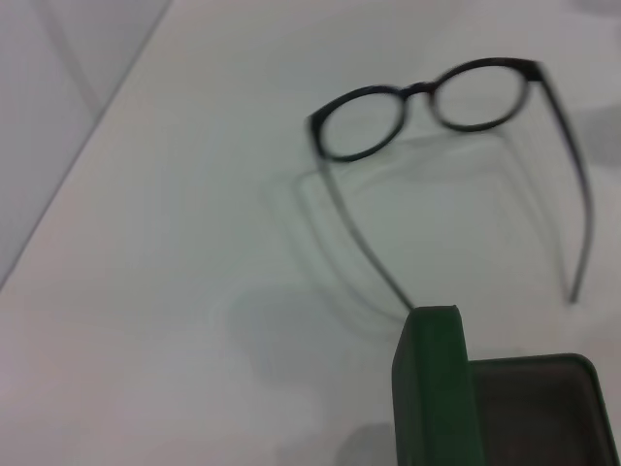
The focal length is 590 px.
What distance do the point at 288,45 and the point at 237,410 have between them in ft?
1.024

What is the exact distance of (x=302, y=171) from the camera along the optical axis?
402 mm

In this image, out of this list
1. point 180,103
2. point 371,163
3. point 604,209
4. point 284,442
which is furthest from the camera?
point 180,103

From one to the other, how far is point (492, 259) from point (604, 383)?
0.278ft

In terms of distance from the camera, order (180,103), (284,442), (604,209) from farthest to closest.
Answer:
(180,103), (604,209), (284,442)

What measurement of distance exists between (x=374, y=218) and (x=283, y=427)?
0.138 meters

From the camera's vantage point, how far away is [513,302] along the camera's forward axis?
31.5 centimetres

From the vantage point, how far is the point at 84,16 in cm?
43.4

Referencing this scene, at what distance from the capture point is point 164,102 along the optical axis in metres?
0.473

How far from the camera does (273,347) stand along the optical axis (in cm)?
32.4

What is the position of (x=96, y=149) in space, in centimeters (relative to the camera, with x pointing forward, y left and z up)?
(45.0, 15.7, 6.6)

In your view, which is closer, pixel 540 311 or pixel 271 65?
pixel 540 311

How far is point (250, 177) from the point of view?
40.7 cm

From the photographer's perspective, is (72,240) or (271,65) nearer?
(72,240)

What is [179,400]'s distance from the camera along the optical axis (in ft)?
1.034

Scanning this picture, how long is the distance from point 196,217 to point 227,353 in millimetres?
106

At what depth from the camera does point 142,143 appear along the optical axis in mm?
448

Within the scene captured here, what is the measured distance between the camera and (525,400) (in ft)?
0.908

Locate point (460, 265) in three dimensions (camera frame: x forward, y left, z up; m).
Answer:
(0.334, -0.088, -0.017)

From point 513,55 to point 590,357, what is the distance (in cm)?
24.1

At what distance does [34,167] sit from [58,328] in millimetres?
113

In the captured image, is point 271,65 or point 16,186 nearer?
point 16,186

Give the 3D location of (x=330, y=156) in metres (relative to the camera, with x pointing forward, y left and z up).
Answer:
(0.405, -0.018, 0.054)
